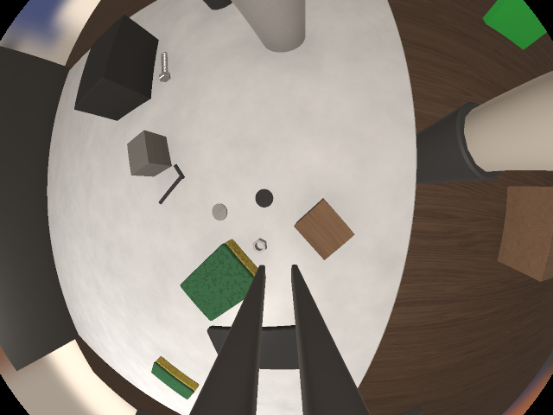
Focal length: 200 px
Question: How big is the sideways gap from the hand to the block near (149, 154), and which way in centimeters?
Answer: Roughly 14.4 centimetres left for the block near (149, 154).

Question: What is the depth gap between the gripper fingertips and the coin near (263, 198), along the approach direction only in centimeters?
Answer: Around 6.5 centimetres forward.

Question: am i left of the nut
Return a boolean.
Answer: False

Question: Relative to the gripper's current aim, how far over and up or down is the hex key in centimeters?
Answer: 12.5 centimetres left and 5.3 centimetres up should do it.

Question: Shift needed to aim at the sponge near (220, 280), excluding any forward motion in centimeters?
Answer: Shift 5.9 centimetres left and 3.7 centimetres down.

